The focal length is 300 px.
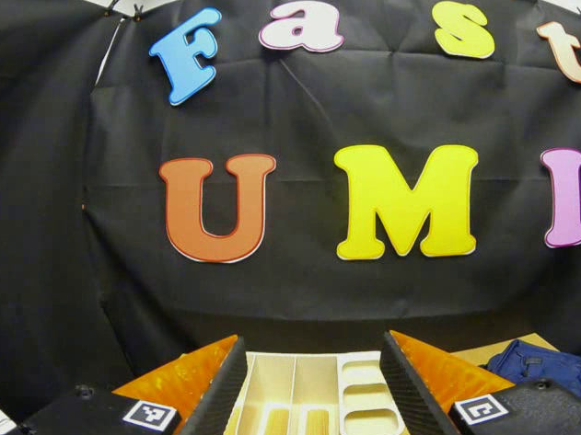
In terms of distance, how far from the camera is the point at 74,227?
647 mm

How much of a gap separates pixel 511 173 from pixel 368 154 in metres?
0.358

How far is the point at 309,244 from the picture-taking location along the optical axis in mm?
625

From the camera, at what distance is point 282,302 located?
642mm

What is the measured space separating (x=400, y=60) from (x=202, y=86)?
474 millimetres

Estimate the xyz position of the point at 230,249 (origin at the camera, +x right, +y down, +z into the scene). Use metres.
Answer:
(-0.134, 0.081, 0.642)

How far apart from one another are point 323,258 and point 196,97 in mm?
524

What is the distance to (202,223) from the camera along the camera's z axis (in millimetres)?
645

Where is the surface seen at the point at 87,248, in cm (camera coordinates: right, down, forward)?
(-57.5, 9.7, 68.2)

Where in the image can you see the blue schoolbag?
[543,364]

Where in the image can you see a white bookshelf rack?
(308, 410)

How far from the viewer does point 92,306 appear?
2.225ft

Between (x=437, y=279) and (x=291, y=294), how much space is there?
33.5 centimetres

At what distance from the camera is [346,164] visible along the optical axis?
598 millimetres

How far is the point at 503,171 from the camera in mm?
548

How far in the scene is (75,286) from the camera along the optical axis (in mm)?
632
